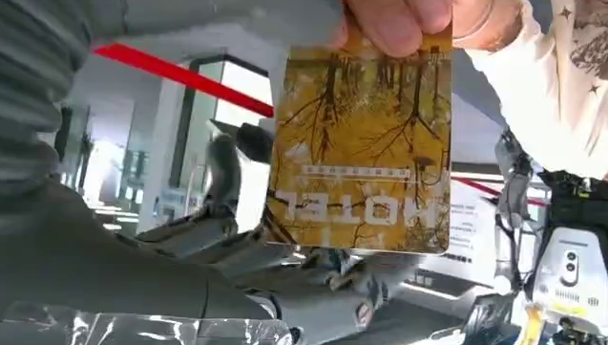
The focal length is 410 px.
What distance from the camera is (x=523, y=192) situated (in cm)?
155.1

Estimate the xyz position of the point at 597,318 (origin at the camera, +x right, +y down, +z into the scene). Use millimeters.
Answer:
(942, 469, 1240)

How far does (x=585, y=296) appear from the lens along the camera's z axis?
49.92 inches

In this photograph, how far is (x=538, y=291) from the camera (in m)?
1.382

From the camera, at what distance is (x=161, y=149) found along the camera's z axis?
269.0cm

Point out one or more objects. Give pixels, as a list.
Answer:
- card (365, 144)

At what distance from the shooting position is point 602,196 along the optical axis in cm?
131.6

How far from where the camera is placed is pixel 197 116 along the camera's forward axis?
8.695 feet

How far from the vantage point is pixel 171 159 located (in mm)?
2646

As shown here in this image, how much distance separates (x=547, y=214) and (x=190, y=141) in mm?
2033

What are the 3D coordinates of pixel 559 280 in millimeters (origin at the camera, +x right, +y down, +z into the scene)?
(869, 367, 1329)

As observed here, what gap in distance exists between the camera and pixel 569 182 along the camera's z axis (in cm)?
141.2
